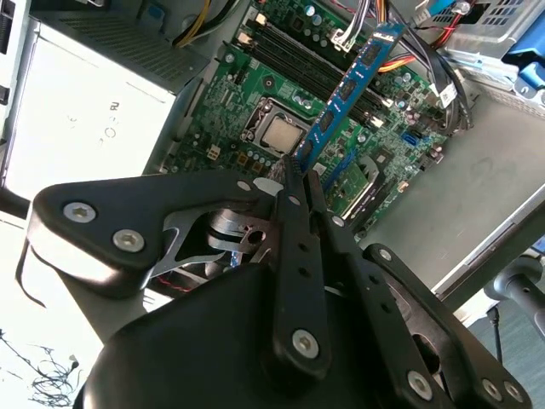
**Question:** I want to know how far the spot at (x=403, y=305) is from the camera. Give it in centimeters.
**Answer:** 11 cm.

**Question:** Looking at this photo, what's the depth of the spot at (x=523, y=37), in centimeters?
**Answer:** The depth is 20 cm.

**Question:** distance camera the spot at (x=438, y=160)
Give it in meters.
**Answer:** It's roughly 0.36 m from the lens.

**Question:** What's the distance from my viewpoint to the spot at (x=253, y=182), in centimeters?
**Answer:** The depth is 13 cm.

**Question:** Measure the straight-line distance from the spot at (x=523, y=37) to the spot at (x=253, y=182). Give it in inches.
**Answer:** I'd say 8 in.

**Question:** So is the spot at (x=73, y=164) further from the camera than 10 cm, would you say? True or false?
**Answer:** true

